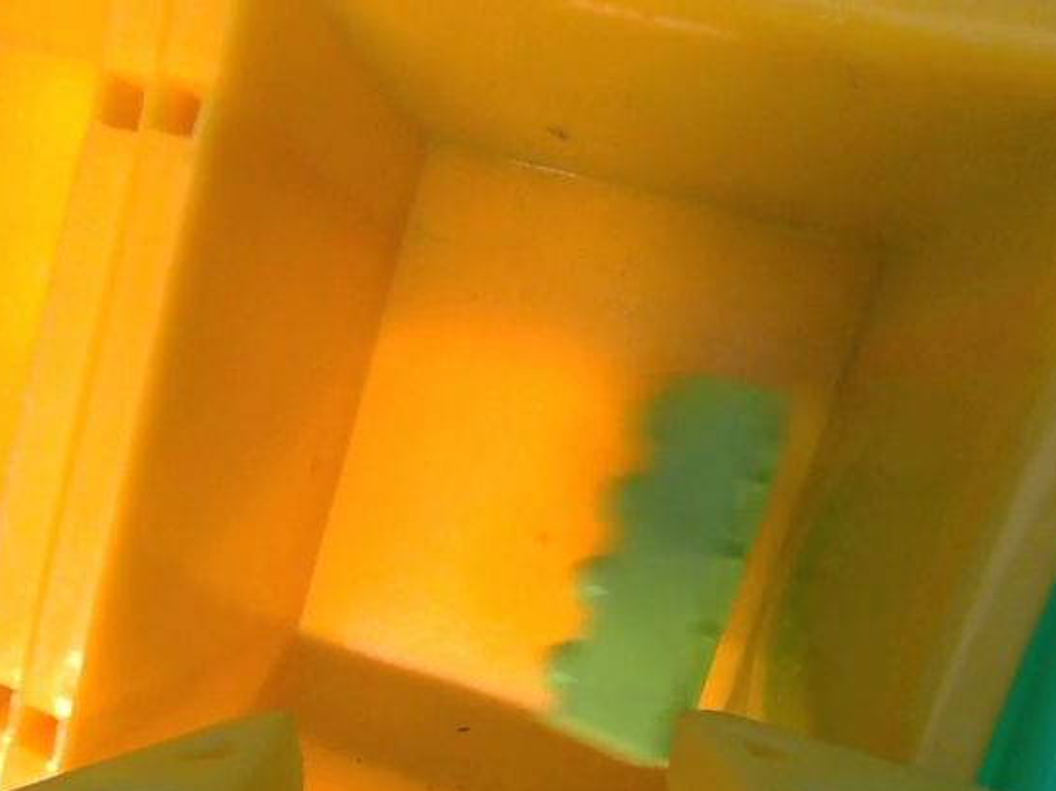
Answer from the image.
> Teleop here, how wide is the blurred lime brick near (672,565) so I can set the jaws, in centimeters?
2.8 centimeters.
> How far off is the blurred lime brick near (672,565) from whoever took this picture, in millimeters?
158 millimeters.
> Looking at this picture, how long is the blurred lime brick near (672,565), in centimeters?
8.1 centimeters.
